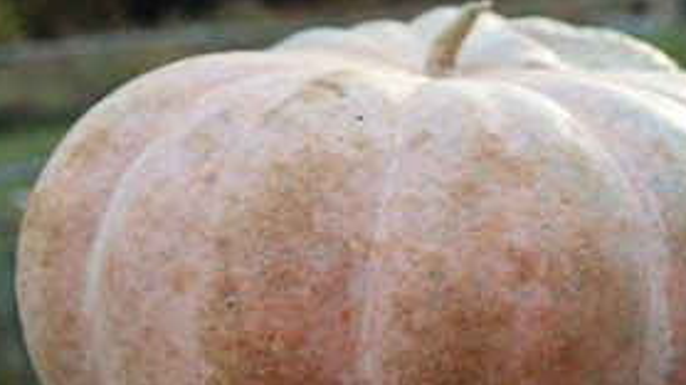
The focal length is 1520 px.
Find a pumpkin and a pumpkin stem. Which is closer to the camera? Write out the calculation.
Pumpkin: pixel (418, 294), depth ≈ 53.4 cm
Pumpkin stem: pixel (455, 40), depth ≈ 66.7 cm
Depths: 53.4 < 66.7
Answer: pumpkin
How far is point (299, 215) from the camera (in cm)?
54.0
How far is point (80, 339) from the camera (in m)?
0.607
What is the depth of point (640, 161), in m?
0.592
